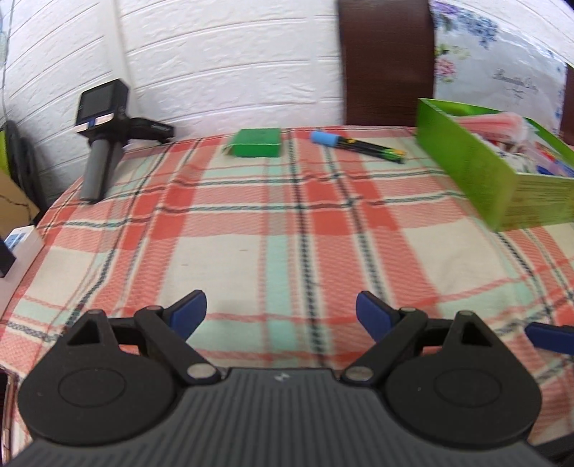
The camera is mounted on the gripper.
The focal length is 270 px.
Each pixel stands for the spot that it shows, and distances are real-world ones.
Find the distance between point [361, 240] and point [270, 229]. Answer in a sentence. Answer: That's roughly 0.079 metres.
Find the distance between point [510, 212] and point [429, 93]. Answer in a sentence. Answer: That's roughly 0.307 metres.
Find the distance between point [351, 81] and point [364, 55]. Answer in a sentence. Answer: That's roughly 0.054 metres.
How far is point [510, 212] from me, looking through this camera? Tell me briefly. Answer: About 0.184 metres from the camera.
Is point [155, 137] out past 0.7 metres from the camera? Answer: No
